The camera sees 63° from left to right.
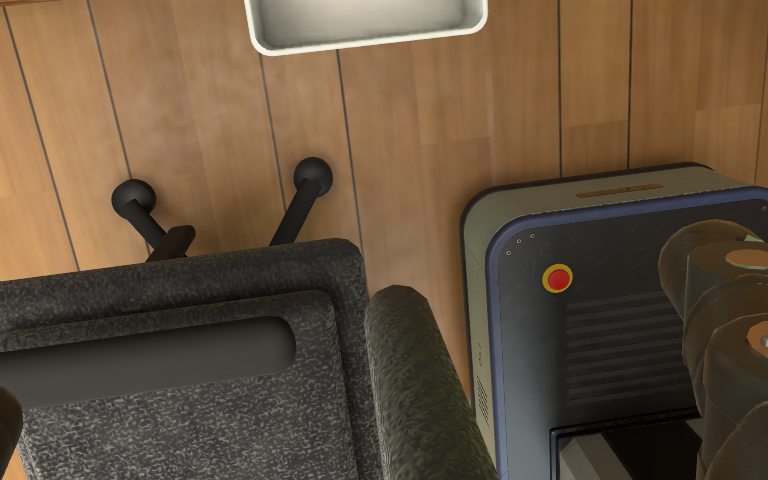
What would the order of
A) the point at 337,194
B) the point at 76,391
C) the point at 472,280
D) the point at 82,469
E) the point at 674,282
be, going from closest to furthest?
the point at 674,282, the point at 76,391, the point at 82,469, the point at 472,280, the point at 337,194

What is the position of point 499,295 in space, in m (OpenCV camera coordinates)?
(0.177, 0.085, 0.957)

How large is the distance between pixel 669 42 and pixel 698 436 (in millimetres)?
679

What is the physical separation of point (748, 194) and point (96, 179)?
106.8 centimetres

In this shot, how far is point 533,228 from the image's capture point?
0.927 m

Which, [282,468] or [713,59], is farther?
[713,59]

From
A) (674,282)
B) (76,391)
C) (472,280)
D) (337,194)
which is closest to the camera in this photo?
(674,282)

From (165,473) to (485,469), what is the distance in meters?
0.476

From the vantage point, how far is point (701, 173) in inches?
41.47

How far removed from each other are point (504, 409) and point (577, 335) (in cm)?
17.0

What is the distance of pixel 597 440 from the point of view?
3.342ft

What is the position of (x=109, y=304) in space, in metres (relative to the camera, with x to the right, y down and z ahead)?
(-0.299, 0.070, 0.680)

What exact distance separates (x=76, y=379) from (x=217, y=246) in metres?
0.670

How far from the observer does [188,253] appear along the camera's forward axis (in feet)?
3.793

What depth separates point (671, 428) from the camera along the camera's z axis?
1027 millimetres

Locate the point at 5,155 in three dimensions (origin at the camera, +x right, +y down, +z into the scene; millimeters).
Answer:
(-649, -145, 1070)

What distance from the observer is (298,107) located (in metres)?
1.092

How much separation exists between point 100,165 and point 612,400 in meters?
0.962

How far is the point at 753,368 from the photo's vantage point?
0.087 metres

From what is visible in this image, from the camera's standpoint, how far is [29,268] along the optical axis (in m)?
1.136

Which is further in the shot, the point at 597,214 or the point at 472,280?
the point at 472,280

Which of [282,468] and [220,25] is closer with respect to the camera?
[282,468]

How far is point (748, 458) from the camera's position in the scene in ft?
0.246
